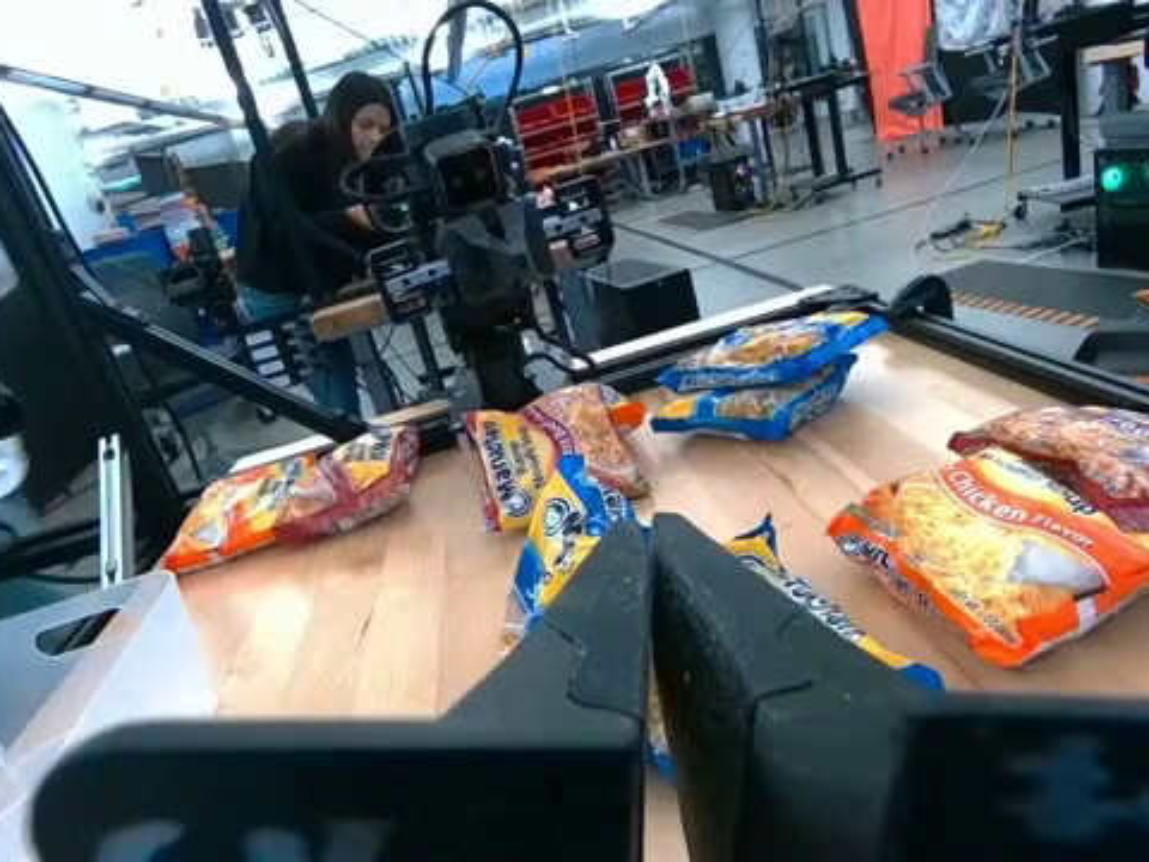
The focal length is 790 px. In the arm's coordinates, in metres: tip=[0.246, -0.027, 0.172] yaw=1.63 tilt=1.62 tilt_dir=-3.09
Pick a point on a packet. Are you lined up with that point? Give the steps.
Packet: pixel (996, 551)
Where the gripper would land if it went straight down: below the image
Offset right in the image ≈ 0.140 m
Offset up in the image ≈ 0.195 m
Image right, in the arm's axes = (cos(yaw), sin(yaw)) = (cos(1.63), sin(1.63)) = (-0.059, 0.998)
Image up, in the arm's axes = (-sin(yaw), cos(yaw)) = (-0.998, -0.059)
Move = offset right * image right + offset up * image up = 0.140 * (-0.059, 0.998) + 0.195 * (-0.998, -0.059) = (-0.203, 0.128) m
New position = tip + move = (0.246, -0.027) + (-0.203, 0.128) = (0.043, 0.101) m
Length of the move = sqrt((-0.203)^2 + 0.128^2) = 0.240 m
Lined up (within 0.02 m)? 0.240 >= 0.02, so no
